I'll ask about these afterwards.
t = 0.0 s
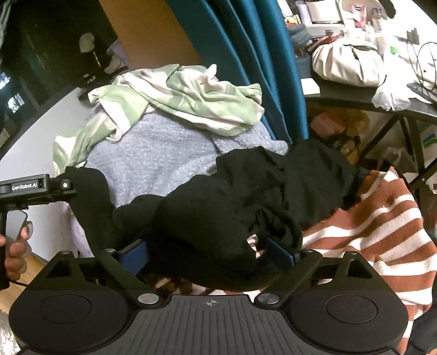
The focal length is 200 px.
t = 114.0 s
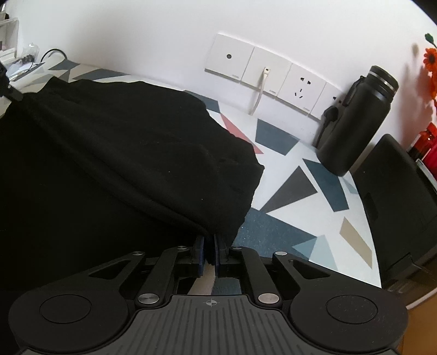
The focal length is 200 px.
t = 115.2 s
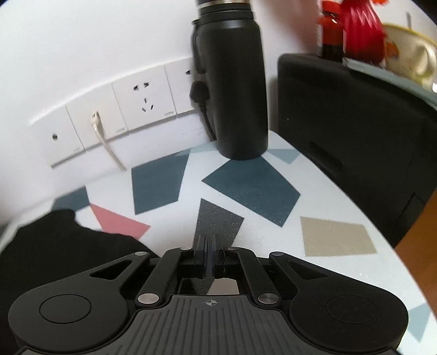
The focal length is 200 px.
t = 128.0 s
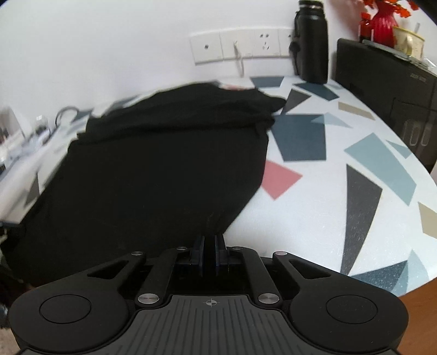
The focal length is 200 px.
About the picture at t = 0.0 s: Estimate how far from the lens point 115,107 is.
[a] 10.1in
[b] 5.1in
[a] 10.1in
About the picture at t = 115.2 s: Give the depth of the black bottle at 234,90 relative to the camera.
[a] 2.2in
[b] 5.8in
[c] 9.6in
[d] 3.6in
[c] 9.6in
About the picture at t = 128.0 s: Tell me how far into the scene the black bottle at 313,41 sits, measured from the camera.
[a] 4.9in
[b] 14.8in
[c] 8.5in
[b] 14.8in
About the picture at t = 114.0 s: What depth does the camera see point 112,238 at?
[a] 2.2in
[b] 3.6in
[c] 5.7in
[c] 5.7in
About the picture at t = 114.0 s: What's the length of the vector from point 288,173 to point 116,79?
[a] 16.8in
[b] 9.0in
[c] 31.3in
[a] 16.8in
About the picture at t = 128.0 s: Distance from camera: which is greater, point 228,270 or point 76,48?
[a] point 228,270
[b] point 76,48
[b] point 76,48
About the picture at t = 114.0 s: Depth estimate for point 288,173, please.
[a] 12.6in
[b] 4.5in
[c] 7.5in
[a] 12.6in
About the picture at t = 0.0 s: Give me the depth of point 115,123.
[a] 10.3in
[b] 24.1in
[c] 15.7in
[a] 10.3in
